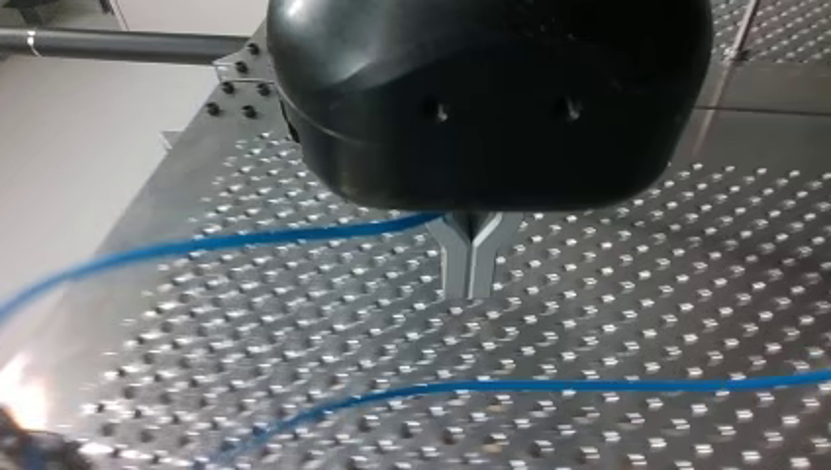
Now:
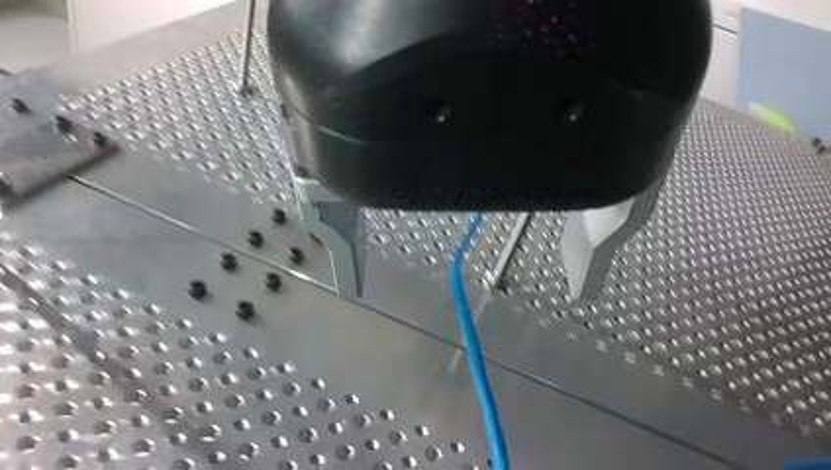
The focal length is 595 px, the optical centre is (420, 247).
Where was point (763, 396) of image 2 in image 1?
out of view
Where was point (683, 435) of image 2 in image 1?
out of view
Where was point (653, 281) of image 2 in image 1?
out of view
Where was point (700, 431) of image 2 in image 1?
out of view
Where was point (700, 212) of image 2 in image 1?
out of view
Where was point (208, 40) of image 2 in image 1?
out of view
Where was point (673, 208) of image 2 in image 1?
out of view
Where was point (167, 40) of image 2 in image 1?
out of view
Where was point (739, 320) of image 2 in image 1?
out of view
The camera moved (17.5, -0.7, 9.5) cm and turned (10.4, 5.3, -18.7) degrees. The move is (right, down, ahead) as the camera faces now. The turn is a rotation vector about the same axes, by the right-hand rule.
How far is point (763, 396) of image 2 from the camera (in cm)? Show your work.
Match in image 1: out of view, so can't triangulate
Estimated depth ≈ 40.1 cm
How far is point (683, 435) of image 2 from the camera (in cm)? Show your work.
Match in image 1: out of view, so can't triangulate
Estimated depth ≈ 35.4 cm
